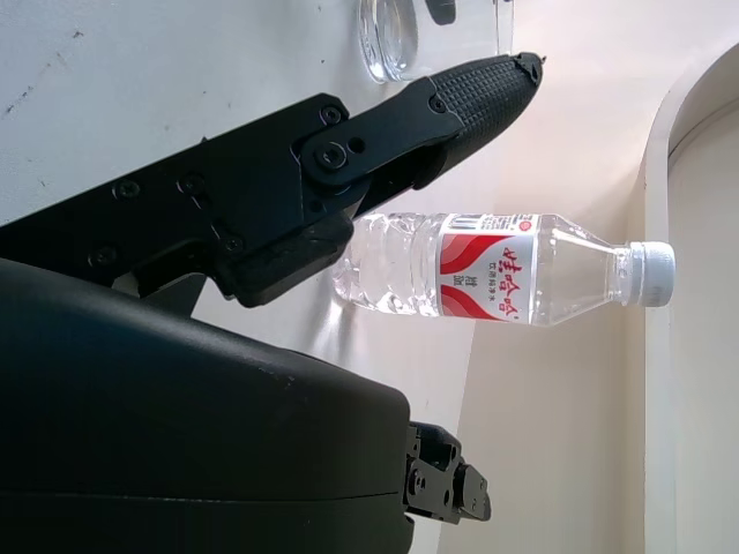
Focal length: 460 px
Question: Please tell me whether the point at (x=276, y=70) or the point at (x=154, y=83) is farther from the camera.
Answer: The point at (x=276, y=70)

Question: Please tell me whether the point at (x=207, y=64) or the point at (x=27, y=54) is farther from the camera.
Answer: The point at (x=207, y=64)

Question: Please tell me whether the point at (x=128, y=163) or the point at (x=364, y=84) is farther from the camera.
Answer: The point at (x=364, y=84)

